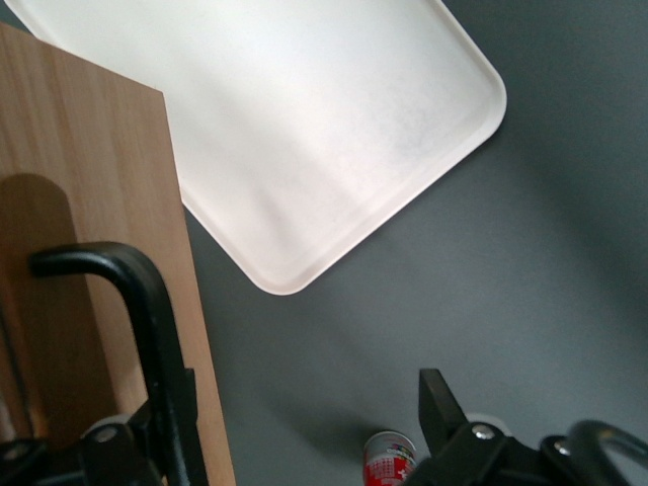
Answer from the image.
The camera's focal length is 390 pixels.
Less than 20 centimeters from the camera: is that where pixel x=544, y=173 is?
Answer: No
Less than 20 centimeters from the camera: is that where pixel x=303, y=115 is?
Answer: No
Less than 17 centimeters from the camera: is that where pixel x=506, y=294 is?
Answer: No
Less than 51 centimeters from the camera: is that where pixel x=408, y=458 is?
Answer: Yes
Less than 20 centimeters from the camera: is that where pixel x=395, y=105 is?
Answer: No
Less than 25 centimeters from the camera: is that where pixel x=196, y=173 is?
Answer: No
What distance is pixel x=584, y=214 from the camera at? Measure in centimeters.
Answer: Around 32.4 centimeters
